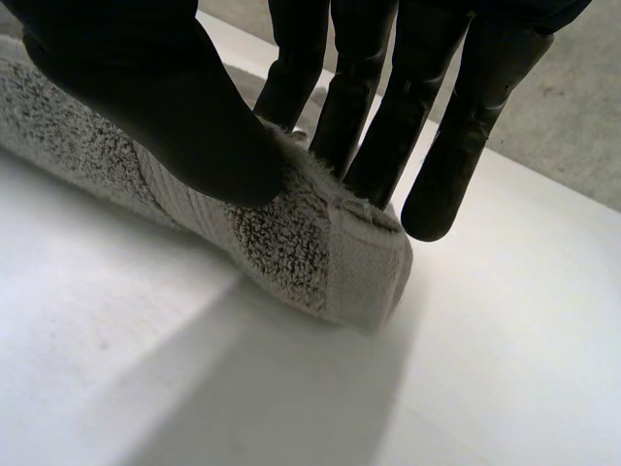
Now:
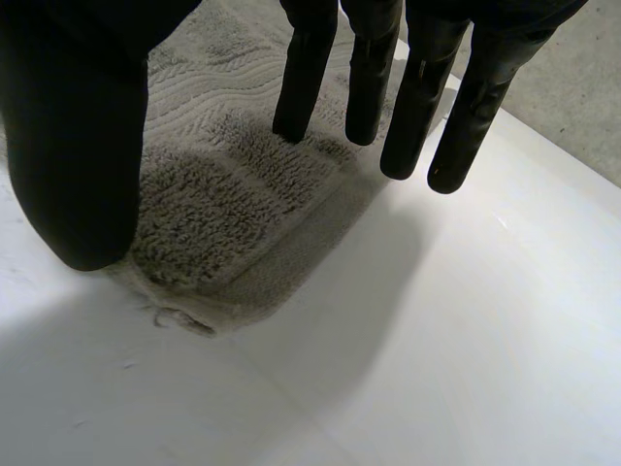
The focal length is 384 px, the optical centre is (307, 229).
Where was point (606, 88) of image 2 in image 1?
[529, 105]
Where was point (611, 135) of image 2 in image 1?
[541, 140]
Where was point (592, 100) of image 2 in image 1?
[520, 115]
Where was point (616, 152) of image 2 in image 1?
[548, 154]
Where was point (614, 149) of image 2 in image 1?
[545, 151]
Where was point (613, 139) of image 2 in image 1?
[543, 143]
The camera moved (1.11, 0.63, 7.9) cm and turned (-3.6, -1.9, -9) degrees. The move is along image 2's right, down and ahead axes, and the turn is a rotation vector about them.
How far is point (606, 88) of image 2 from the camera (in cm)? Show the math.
In image 1: (529, 105)
Lens distortion: small
Corrected for the turn = (529, 105) rotated by (3.6, 1.9, 9) degrees = (570, 114)
Disparity in x = 570 - 606 = -36 px
Pixels from centre = 570 - 307 = 263 px
Depth = (focal length · move right - pixels from centre · move ahead) / disparity = (384 · 1.11 - 263 · 7.9) / (-36) = (426.24 - 2077.7) / (-36) = -1651.46 / (-36) = 45.9 cm
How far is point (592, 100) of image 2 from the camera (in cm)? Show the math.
In image 1: (520, 115)
Lens distortion: small
Corrected for the turn = (520, 115) rotated by (3.6, 1.9, 9) degrees = (559, 123)
Disparity in x = 559 - 592 = -33 px
Pixels from centre = 559 - 307 = 252 px
Depth = (focal length · move right - pixels from centre · move ahead) / disparity = (384 · 1.11 - 252 · 7.9) / (-33) = (426.24 - 1990.8) / (-33) = -1564.56 / (-33) = 47.4 cm
